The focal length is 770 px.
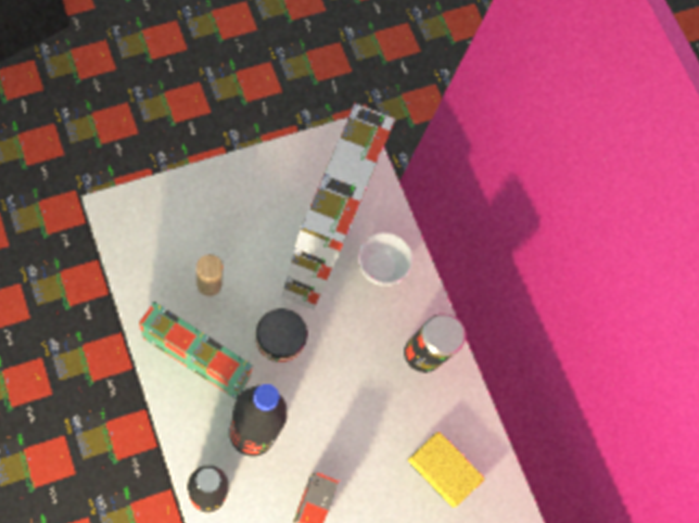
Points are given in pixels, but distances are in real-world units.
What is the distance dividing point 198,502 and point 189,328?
0.272m

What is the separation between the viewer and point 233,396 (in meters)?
1.209

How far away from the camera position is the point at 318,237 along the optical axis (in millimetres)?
1052

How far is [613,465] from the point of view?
1.342 meters

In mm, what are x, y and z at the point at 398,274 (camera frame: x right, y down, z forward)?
(79, 24, 1341)

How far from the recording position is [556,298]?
1.371 metres

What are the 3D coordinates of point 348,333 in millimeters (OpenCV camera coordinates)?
(-3, 120, 1299)

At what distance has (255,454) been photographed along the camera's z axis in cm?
117.2

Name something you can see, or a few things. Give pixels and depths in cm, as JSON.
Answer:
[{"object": "box", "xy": [315, 502], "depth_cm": 112.5}, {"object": "sponge", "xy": [446, 469], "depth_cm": 121.9}, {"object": "can", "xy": [435, 343], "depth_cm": 118.9}, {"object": "bottle", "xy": [257, 419], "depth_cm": 99.1}]

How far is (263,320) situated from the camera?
124.5cm

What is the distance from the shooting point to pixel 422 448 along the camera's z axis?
1225 mm

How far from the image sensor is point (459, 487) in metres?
1.213
